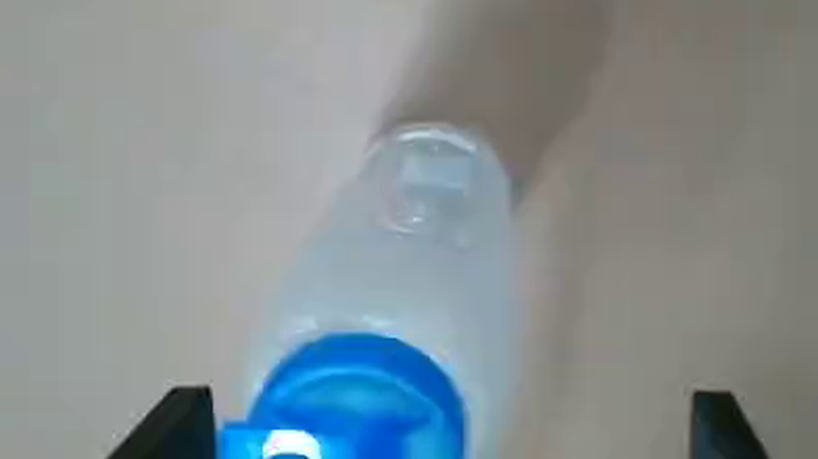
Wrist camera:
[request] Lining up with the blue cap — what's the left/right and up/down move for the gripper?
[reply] 3.4 centimeters to the left / 4.0 centimeters down.
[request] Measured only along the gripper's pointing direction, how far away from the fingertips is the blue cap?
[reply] About 5.3 centimeters.
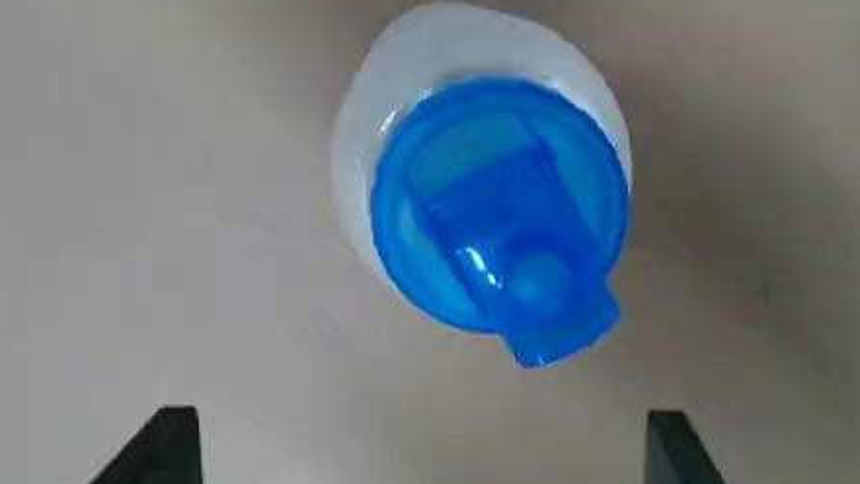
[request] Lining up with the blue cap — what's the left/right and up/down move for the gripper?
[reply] 1.5 centimeters to the right / 4.5 centimeters up.
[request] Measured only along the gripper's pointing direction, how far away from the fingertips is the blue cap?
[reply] About 2.1 centimeters.
